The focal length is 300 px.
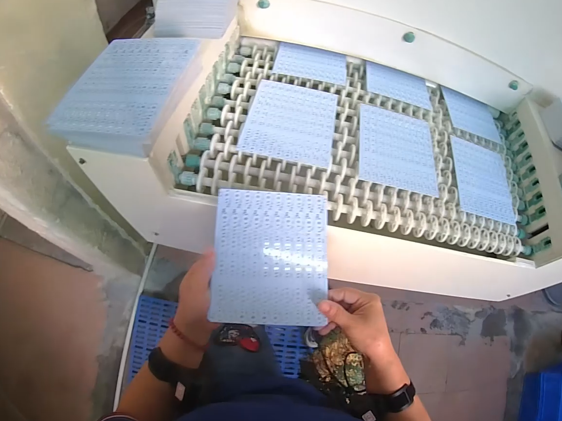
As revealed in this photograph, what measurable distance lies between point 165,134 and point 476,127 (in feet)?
2.057

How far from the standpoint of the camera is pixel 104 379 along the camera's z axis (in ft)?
3.457

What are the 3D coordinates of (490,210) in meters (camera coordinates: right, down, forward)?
(0.393, -0.004, 0.463)

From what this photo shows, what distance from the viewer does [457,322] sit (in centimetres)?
127.3

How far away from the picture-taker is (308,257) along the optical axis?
0.386 m

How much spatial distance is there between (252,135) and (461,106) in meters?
0.492

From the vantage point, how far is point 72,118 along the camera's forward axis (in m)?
0.279

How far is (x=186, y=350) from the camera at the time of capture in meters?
0.347

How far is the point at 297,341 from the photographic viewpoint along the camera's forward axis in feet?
3.904

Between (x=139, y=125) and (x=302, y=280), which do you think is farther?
(x=302, y=280)

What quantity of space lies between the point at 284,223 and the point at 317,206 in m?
0.051

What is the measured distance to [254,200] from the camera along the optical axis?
1.324ft

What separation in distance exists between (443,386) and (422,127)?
1320mm

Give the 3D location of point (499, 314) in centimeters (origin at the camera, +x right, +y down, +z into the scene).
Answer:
(123.2, 58.3, 128.5)

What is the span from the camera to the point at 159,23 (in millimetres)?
421

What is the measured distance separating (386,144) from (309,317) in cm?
32.2

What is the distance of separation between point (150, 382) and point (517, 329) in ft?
6.271

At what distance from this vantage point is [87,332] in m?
1.077

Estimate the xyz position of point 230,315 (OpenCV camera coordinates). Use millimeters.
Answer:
(-63, 130, 350)
